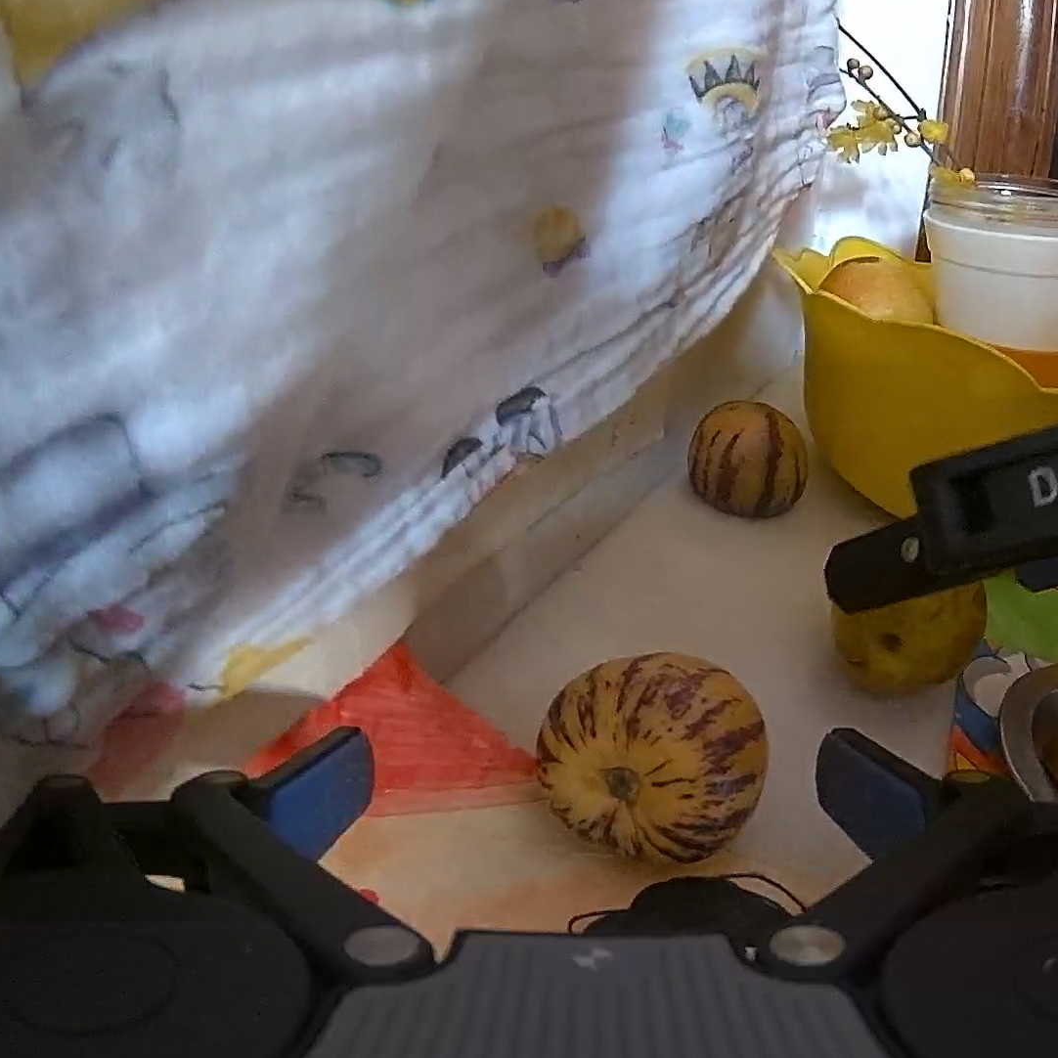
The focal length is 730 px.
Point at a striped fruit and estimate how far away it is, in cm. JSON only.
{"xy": [650, 752], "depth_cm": 14.5}
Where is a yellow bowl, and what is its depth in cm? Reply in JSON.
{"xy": [895, 394], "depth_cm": 25.3}
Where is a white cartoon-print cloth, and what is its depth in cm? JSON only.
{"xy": [227, 222], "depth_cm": 5.6}
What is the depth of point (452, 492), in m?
0.148
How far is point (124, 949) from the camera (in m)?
0.050
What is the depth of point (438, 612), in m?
0.199
